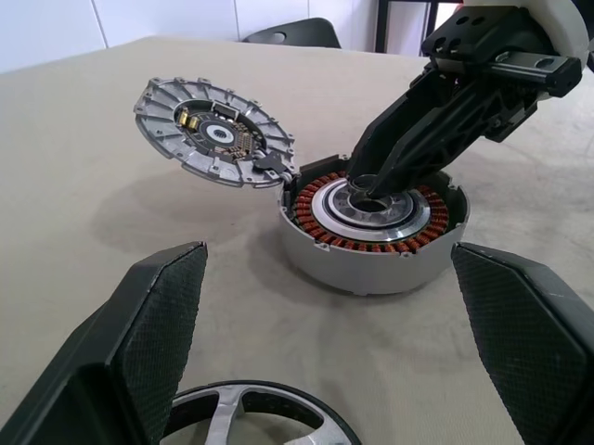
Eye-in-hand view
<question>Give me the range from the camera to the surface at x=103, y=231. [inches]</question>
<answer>The depth is 8.2 inches.</answer>
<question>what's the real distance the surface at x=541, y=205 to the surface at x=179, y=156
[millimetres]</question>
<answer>It comes to 209 millimetres.</answer>
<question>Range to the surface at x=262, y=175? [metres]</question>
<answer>Maybe 0.184 metres.</answer>
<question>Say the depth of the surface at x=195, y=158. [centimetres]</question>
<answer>Estimated at 16.7 centimetres.</answer>
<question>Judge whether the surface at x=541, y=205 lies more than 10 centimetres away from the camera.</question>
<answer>yes</answer>
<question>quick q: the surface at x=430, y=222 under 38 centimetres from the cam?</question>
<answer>yes</answer>
